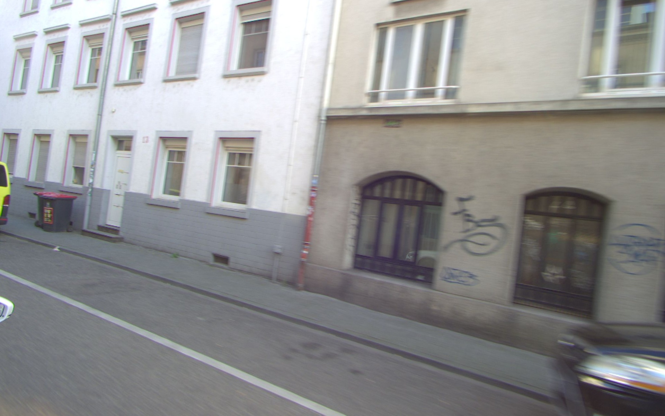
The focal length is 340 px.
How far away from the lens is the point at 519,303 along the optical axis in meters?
5.49

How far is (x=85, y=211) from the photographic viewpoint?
10.2 meters

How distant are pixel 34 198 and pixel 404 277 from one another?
12750 mm

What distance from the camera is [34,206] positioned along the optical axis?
38.2 ft

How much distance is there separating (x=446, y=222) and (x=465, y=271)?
82cm

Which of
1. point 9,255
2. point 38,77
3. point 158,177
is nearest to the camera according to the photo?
point 9,255

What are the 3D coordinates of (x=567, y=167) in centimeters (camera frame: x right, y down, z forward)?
(340, -69, 497)

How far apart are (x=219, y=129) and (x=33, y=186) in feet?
27.3

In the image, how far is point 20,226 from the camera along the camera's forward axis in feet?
34.9

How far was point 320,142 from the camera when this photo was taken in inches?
270

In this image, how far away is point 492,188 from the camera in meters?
5.41

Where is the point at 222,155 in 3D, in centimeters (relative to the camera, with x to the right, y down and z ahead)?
(-273, -146, 838)

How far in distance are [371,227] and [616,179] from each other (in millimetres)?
3861

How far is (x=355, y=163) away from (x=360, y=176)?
285mm

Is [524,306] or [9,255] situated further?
[9,255]

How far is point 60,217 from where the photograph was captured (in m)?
9.95

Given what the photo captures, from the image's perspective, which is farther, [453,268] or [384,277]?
[384,277]

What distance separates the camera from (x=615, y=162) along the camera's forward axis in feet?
15.5

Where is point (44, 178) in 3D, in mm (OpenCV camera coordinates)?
(-9744, -1279, 11519)

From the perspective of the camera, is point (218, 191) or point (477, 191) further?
point (218, 191)

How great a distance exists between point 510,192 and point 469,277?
142cm

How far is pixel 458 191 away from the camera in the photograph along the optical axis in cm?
566

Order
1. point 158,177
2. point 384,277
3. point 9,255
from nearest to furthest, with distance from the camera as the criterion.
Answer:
point 384,277
point 9,255
point 158,177
